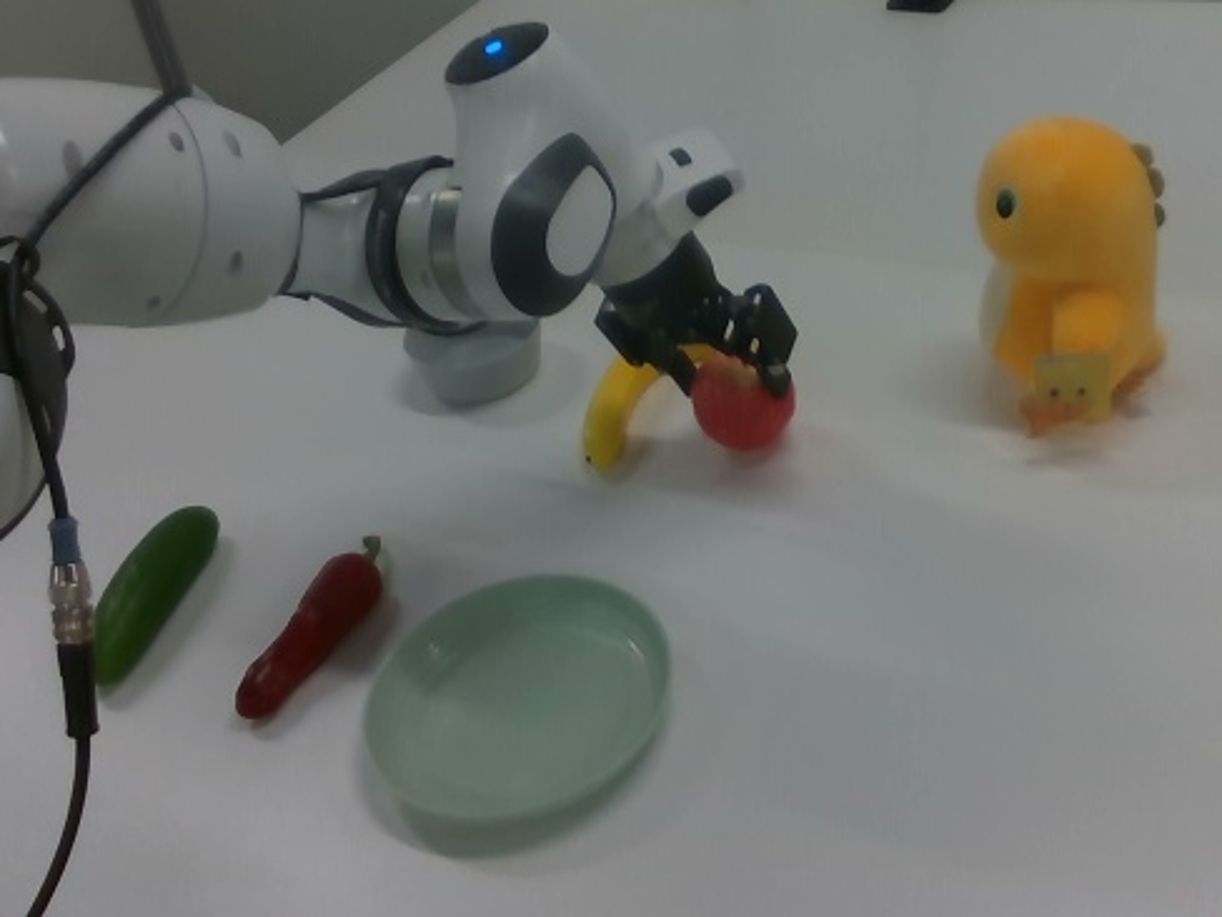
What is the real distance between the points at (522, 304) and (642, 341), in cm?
26.7
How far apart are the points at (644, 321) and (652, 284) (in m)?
0.037
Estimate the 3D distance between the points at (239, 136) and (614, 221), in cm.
31.4
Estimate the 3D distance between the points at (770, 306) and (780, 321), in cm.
1.7
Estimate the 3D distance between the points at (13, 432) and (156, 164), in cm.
14.6
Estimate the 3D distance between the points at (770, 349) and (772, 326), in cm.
2.0
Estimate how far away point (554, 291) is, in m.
0.888
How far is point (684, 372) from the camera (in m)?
1.149
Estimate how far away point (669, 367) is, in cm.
113.6
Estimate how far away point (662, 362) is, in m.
1.123
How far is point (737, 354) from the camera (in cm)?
107.4
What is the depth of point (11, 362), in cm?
56.0
